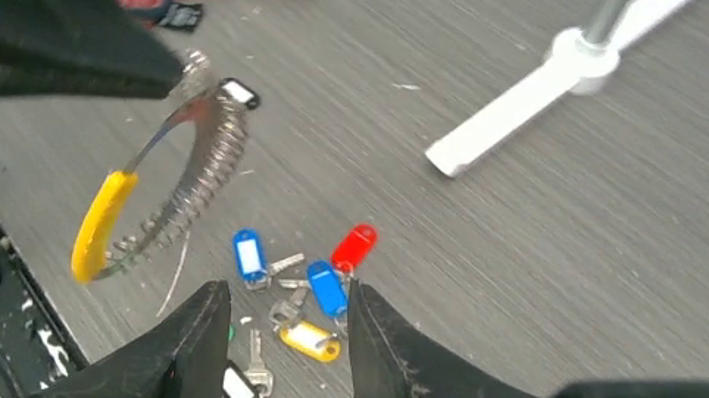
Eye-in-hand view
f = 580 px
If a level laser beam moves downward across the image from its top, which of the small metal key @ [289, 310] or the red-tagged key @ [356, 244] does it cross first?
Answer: the red-tagged key
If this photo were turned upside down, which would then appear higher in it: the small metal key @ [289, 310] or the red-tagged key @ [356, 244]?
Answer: the small metal key
